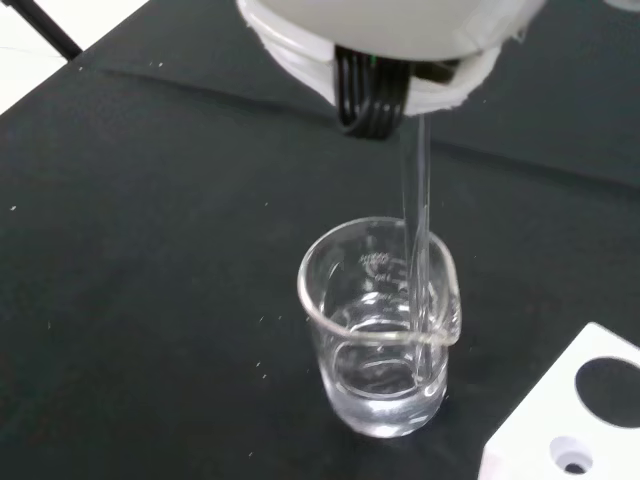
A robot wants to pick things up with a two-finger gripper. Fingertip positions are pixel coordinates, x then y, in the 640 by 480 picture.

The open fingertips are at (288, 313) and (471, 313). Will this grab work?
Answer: Yes

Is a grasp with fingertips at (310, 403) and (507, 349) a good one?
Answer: No

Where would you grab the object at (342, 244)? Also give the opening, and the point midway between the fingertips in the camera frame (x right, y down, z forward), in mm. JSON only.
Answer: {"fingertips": [[282, 318], [475, 306]], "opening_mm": 89, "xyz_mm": [25, 33, 282]}

